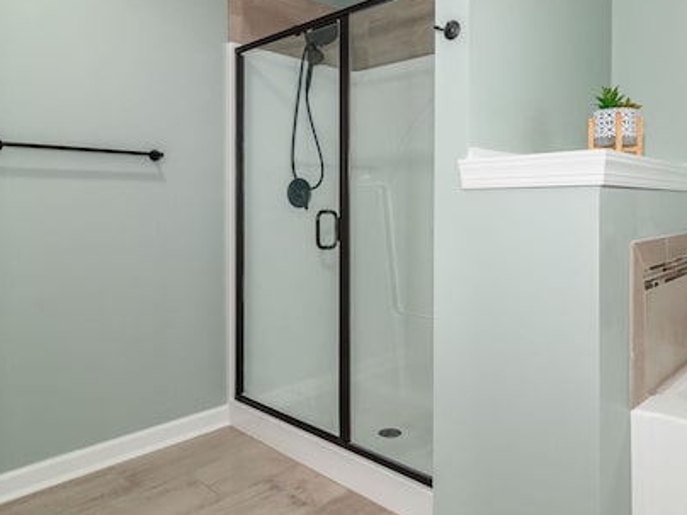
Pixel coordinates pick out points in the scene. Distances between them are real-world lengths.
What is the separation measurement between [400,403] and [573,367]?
126 cm

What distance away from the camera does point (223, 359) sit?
2741 mm

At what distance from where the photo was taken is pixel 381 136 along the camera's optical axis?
7.59 feet

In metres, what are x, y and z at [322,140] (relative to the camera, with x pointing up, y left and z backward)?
(0.56, 0.09, -2.45)

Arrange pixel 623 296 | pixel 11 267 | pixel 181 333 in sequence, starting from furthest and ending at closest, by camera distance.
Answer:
pixel 181 333 > pixel 11 267 > pixel 623 296

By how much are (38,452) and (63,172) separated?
1.09 m

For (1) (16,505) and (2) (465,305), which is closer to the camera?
(2) (465,305)

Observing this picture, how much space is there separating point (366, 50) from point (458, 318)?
1.34 metres

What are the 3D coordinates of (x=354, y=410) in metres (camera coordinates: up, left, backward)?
(-0.62, -0.06, -2.20)

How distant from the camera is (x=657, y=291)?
4.49 feet

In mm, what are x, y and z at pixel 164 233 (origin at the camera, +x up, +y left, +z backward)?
(119, 806, -2502)

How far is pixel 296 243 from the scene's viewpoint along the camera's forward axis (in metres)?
2.63

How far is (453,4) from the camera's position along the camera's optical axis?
1.37m

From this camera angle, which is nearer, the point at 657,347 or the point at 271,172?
the point at 657,347

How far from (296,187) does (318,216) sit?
0.69 ft

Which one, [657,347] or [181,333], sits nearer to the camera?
[657,347]

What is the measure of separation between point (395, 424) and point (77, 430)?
50.8 inches

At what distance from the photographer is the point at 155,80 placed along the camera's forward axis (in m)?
2.40

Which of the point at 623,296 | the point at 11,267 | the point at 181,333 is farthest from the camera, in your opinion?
the point at 181,333

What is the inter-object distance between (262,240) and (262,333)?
478mm

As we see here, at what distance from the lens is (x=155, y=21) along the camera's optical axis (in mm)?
2377

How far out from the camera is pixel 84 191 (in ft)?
7.43

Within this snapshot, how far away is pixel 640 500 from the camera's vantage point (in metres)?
1.29
